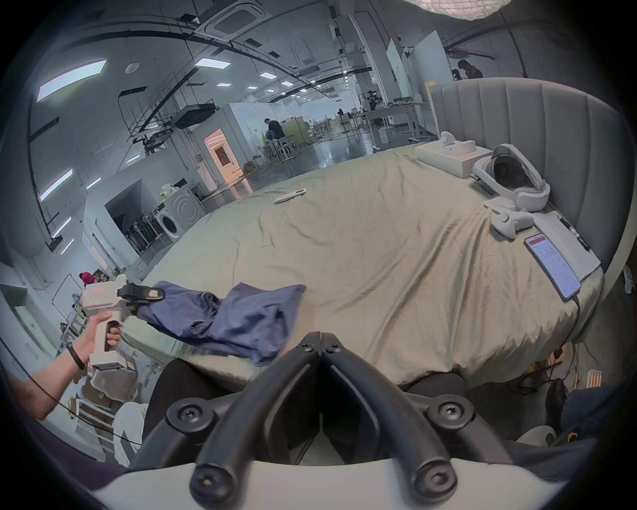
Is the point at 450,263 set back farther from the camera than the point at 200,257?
No.
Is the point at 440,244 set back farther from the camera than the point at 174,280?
No.
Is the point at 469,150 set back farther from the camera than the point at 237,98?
No.
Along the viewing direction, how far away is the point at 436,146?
62.0 centimetres.
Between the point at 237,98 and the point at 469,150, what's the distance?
840.0 centimetres.
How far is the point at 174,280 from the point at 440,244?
96.2 centimetres.
